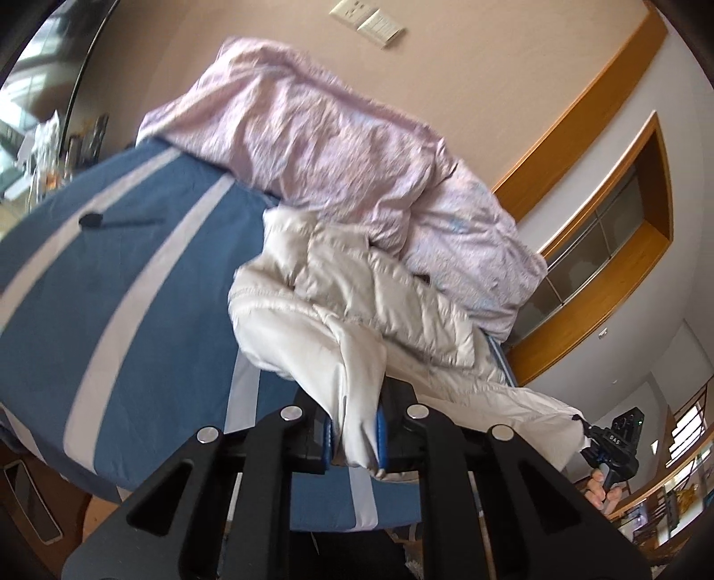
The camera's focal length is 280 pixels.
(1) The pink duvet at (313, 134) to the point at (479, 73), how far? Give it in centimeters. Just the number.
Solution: 49.2
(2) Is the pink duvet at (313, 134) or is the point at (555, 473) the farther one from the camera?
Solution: pink duvet at (313, 134)
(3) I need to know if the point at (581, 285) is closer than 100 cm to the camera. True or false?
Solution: False
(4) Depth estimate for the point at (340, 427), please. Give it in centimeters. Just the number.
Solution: 8.4
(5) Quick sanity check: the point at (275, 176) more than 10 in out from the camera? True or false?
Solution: True
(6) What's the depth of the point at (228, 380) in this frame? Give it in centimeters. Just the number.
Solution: 22.6
